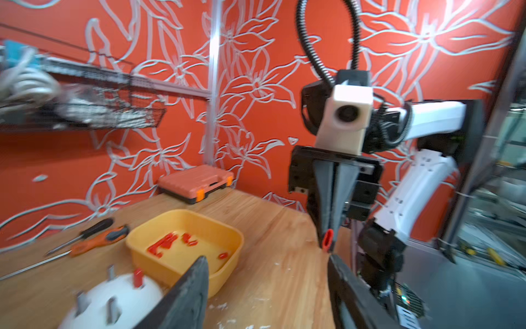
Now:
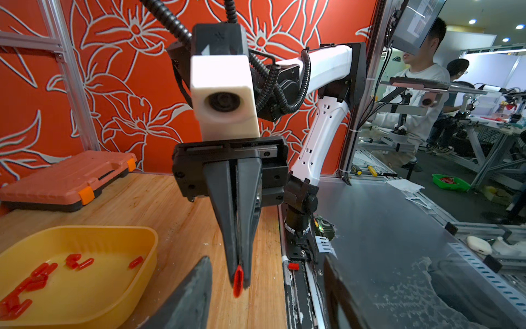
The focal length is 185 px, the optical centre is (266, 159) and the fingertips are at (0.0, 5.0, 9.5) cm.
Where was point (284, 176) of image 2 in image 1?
[372, 201]
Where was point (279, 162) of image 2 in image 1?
[371, 180]
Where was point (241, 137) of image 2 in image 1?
[343, 151]
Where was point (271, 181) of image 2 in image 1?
[360, 196]
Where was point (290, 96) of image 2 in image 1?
[391, 133]
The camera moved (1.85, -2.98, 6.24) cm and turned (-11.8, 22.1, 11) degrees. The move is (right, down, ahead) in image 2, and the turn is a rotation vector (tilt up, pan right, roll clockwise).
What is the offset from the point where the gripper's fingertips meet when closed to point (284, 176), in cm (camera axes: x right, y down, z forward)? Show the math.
Same point in image 1: (372, 201)
Lens distortion: small, but non-square pixels can throw off triangulation
Depth by eye ≈ 17.6 cm
Right of the camera = (x − centre x) × depth ÷ focal length = (284 − 266) × 17.6 ÷ 185 = 1.7 cm
Down from the camera = (y − centre y) × depth ÷ focal length = (176 − 159) × 17.6 ÷ 185 = 1.6 cm
Offset = (right, down, depth) − fingertips = (1.7, 1.6, 17.6) − (0.0, 5.0, 9.5) = (1.7, -3.4, 8.1) cm
Between the fingers? no
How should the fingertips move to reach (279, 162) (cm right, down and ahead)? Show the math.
Same point in image 1: (371, 180)
Lens distortion: small, but non-square pixels can throw off triangulation
Depth by eye ≈ 17.3 cm
Right of the camera = (x − centre x) × depth ÷ focal length = (279 − 266) × 17.3 ÷ 185 = 1.2 cm
Down from the camera = (y − centre y) × depth ÷ focal length = (162 − 159) × 17.3 ÷ 185 = 0.3 cm
Offset = (right, down, depth) − fingertips = (1.2, 0.3, 17.3) − (0.0, 5.0, 9.5) = (1.2, -4.7, 7.8) cm
Between the fingers? no
